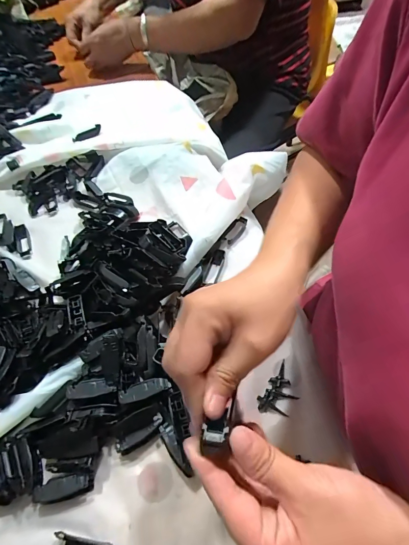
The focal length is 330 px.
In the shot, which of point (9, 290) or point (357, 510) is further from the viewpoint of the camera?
point (9, 290)

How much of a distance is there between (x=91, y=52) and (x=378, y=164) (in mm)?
714

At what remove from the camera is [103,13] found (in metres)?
0.803

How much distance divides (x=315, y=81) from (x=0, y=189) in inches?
33.96

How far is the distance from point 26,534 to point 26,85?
2.584 ft

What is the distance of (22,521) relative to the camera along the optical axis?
0.933 ft

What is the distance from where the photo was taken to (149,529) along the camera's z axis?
27.3cm

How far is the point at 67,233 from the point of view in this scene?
47.1 centimetres

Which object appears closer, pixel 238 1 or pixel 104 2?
pixel 238 1

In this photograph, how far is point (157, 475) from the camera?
0.970ft

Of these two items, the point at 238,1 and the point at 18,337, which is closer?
the point at 18,337

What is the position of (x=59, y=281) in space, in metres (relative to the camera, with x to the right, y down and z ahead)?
(-0.173, 0.011, 0.388)

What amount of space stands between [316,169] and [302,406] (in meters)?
0.225

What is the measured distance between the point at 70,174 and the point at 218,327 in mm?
447

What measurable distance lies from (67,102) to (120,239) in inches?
16.22

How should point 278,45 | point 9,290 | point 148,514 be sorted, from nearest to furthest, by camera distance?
point 148,514 → point 9,290 → point 278,45

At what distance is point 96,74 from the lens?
738mm

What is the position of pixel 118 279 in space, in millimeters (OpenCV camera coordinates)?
(-96, 8, 361)

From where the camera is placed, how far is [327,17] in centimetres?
83.0

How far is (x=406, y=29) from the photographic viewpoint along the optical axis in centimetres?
18.4

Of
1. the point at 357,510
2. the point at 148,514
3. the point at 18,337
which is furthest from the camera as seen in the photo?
the point at 18,337

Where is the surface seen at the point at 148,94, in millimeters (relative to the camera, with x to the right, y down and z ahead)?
(-115, -363, 665)

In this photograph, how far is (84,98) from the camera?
2.118 feet
